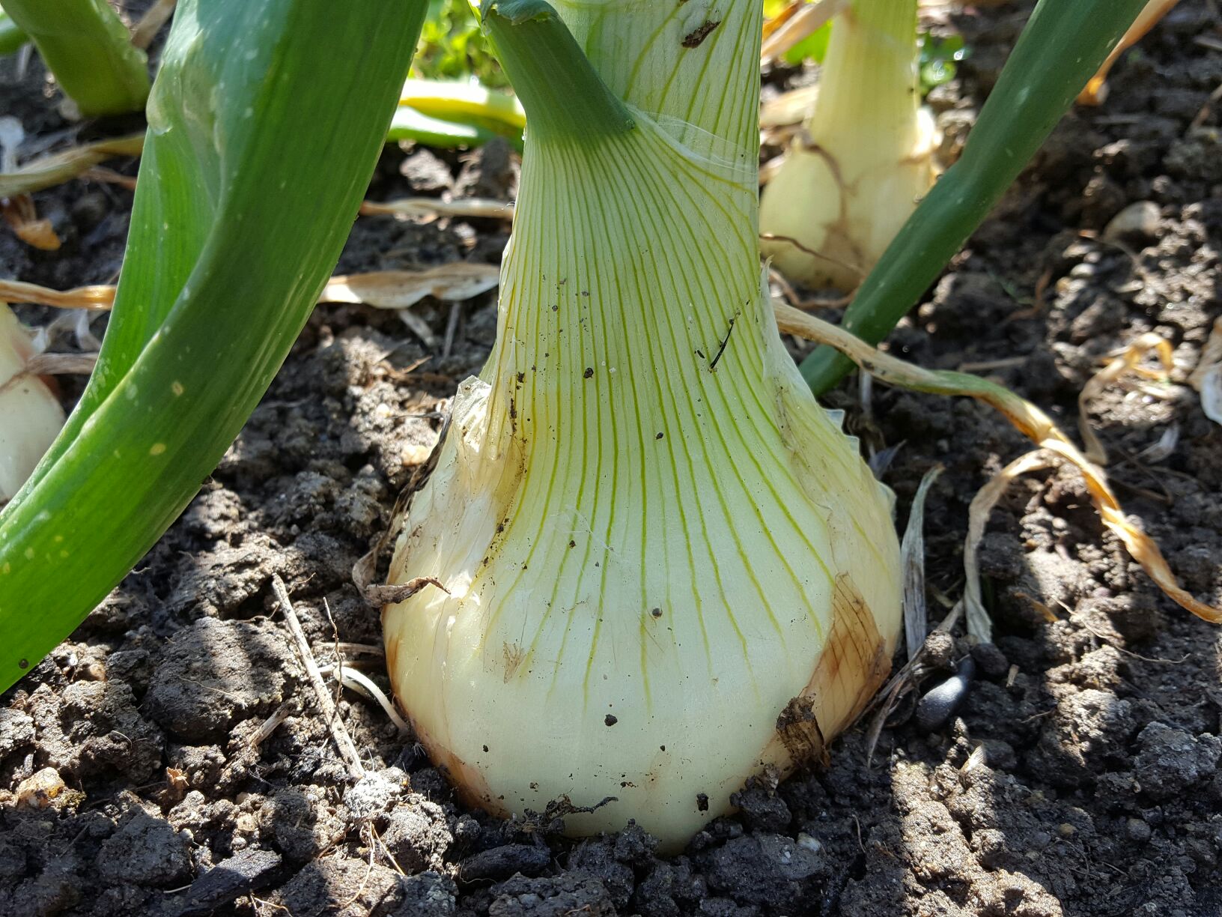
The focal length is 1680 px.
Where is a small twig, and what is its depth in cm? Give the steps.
Pixel: (318, 684)
Endpoints: (274, 574), (357, 779)
Span in pixels = sqrt((357 - 274)**2 + (779 - 574)**2) = 221 px
Actual span ~ 3.7 cm
Depth = focal length * actual span / span in pixels = 1680 * 3.7 / 221 = 28.1 cm
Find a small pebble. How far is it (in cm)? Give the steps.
Pixel: (945, 698)
Endpoints: (922, 729), (973, 661)
Span in pixels = sqrt((973 - 922)**2 + (729 - 661)**2) = 85 px
Actual span ~ 1.4 cm
Depth = focal length * actual span / span in pixels = 1680 * 1.4 / 85 = 27.7 cm
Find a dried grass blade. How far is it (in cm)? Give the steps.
Pixel: (978, 535)
Endpoints: (968, 632), (1019, 456)
Span in pixels = sqrt((1019 - 968)**2 + (632 - 456)**2) = 183 px
Actual span ~ 3.4 cm
Depth = focal length * actual span / span in pixels = 1680 * 3.4 / 183 = 31.2 cm
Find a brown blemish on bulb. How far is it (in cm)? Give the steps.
Pixel: (835, 681)
Endpoints: (793, 767), (866, 605)
Span in pixels = sqrt((866 - 793)**2 + (767 - 605)**2) = 178 px
Actual span ~ 2.8 cm
Depth = focal length * actual span / span in pixels = 1680 * 2.8 / 178 = 26.4 cm
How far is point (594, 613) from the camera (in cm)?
25.6
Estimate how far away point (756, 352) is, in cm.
26.5
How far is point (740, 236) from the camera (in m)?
0.255
